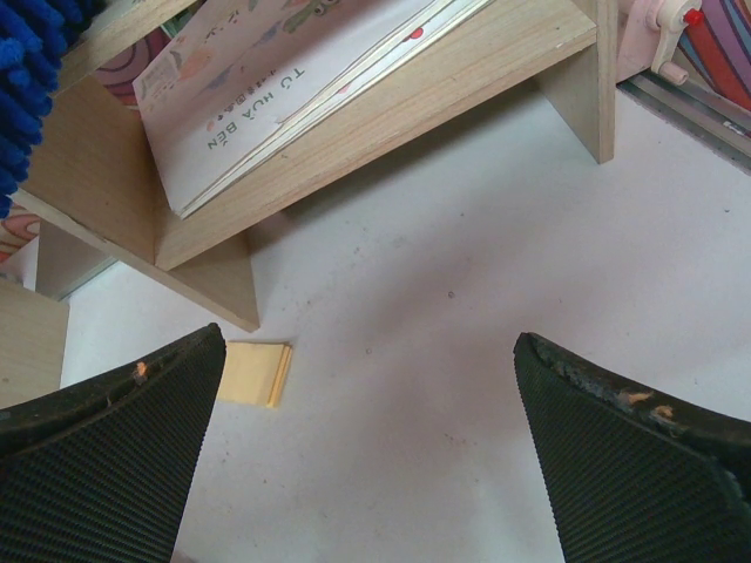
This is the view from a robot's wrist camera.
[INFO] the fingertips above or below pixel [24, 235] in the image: below
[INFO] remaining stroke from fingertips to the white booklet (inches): 10
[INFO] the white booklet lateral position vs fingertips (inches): 3 to the left
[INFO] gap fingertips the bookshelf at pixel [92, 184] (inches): 10
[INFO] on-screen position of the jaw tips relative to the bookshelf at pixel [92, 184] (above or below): below
